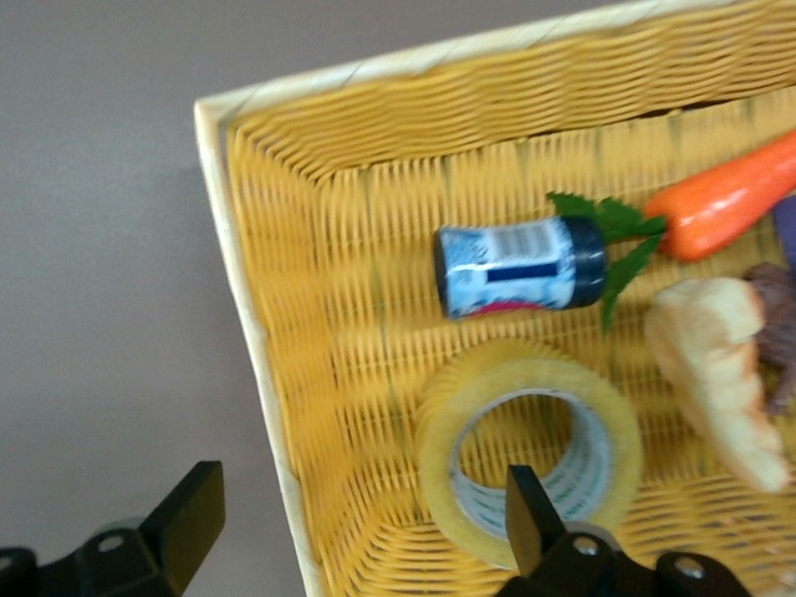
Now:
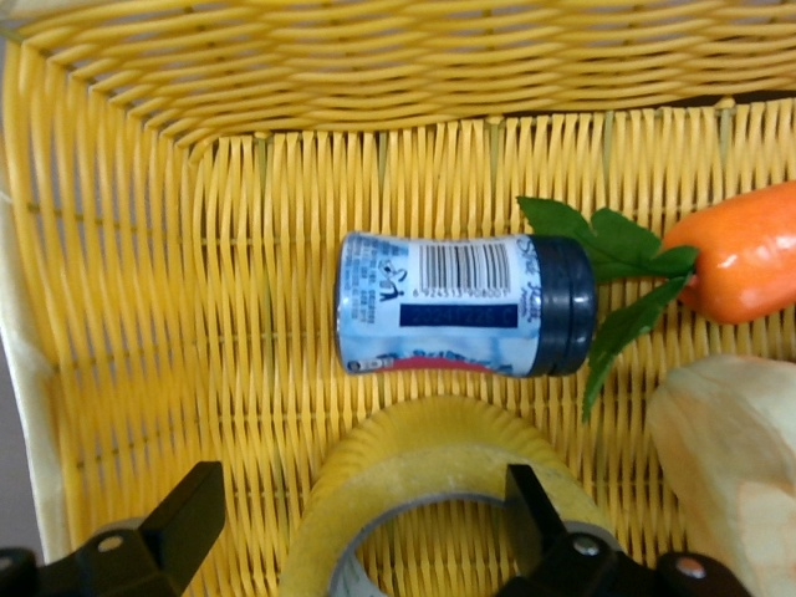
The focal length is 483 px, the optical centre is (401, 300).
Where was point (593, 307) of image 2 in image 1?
[604, 259]
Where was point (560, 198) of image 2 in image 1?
[571, 188]
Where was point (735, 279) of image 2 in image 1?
[692, 232]
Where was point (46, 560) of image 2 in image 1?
[275, 457]
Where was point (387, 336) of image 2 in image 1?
[479, 290]
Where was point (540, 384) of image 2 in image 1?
[569, 318]
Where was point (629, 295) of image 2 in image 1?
[625, 250]
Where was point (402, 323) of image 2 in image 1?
[488, 281]
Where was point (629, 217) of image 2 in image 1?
[618, 195]
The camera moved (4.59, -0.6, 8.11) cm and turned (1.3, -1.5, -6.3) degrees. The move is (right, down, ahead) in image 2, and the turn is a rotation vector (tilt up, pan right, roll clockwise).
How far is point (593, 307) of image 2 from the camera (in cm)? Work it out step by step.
In image 1: (604, 259)
Lens distortion: small
With the camera's turn undone = (604, 259) rotated by (-1.3, 1.5, 6.3) degrees = (622, 293)
Disparity in x = 622 - 593 = 29 px
Pixels from centre = 622 - 401 = 221 px
Depth = (focal length · move right - pixels from centre · move ahead) / disparity = (483 · 4.59 - 221 · 8.11) / 29 = (2216.97 - 1792.31) / 29 = 424.66 / 29 = 14.6 cm
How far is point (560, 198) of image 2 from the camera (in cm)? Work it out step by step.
In image 1: (571, 188)
Lens distortion: small
With the camera's turn undone = (571, 188) rotated by (-1.3, 1.5, 6.3) degrees = (595, 219)
Disparity in x = 595 - 560 = 35 px
Pixels from centre = 595 - 401 = 194 px
Depth = (focal length · move right - pixels from centre · move ahead) / disparity = (483 · 4.59 - 194 · 8.11) / 35 = (2216.97 - 1573.34) / 35 = 643.63 / 35 = 18.4 cm
